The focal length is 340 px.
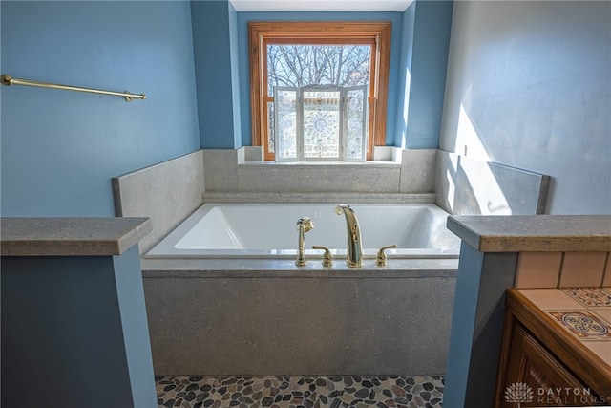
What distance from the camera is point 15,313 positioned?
71 cm

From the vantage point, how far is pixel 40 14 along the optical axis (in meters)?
1.07

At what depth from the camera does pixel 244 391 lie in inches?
59.1

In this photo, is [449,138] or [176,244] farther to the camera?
[449,138]

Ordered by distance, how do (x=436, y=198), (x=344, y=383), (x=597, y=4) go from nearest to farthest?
1. (x=597, y=4)
2. (x=344, y=383)
3. (x=436, y=198)

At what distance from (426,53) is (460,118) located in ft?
2.02

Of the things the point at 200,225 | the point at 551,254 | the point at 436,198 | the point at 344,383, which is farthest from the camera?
the point at 436,198

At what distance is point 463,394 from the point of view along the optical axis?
0.81 meters

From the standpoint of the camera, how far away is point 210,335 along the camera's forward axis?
1.52 m

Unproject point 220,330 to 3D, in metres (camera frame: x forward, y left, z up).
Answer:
(1.51, 0.38, -0.57)

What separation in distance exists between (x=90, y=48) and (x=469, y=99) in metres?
2.08

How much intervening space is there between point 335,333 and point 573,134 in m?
1.26

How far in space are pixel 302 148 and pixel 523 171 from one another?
1.73 meters

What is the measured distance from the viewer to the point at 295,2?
251 cm

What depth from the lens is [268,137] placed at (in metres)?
3.05

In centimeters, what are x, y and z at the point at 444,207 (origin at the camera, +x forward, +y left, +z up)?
(254, -105, -3)

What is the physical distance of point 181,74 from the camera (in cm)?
228

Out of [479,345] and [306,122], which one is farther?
[306,122]

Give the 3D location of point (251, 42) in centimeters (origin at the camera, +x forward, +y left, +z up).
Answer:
(280, 45, 134)

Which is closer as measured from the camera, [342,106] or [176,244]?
[176,244]

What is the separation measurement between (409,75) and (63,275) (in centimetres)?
260

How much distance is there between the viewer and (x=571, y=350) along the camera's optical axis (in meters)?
0.56

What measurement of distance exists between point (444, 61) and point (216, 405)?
8.67ft
